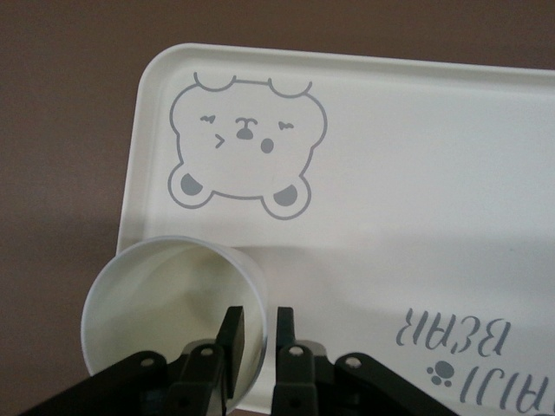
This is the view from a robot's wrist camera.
**Question:** is the camera less than 10 inches away from the point at (367, 204)
**Answer:** yep

**Question:** depth from camera for the point at (266, 401)
Measure in inches. Reply in plain English.
**Answer:** Seen from the camera, the point at (266, 401) lies at a depth of 8.1 inches.

**Question:** If you measured straight from the point at (228, 354) to the point at (168, 373) with a ruler, what would you get? Measure in inches. Reply in plain English.
**Answer:** The vector from the point at (228, 354) to the point at (168, 373) has a length of 0.9 inches.

**Question:** Depth to the point at (168, 373), please. Measure in inches. Reply in plain English.
**Answer:** The camera is separated from the point at (168, 373) by 4.5 inches.

**Question:** How far would I have to move to get from the point at (22, 28) to the point at (367, 204) in a straight line? Measure in inches. Reply in plain English.
**Answer:** Measured in 3D, the distance from the point at (22, 28) to the point at (367, 204) is 10.7 inches.

**Question:** How far away from the viewer does the point at (228, 354) sit? Measure in inches. Reply in plain English.
**Answer:** The picture puts the point at (228, 354) at a depth of 5.0 inches.

**Question:** Report the depth value at the point at (22, 28). Measure in inches. Reply in plain English.
**Answer:** The point at (22, 28) sits 9.4 inches from the camera.

**Question:** Is the point at (109, 171) in excess of 3.8 inches from the lens?
**Answer:** yep

